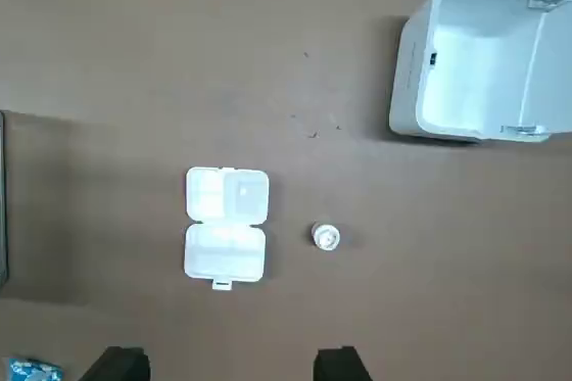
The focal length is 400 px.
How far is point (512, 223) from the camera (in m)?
0.55
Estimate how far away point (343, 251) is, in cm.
56.3
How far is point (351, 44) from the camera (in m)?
0.51
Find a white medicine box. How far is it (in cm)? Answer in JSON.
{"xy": [226, 197], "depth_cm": 53.3}
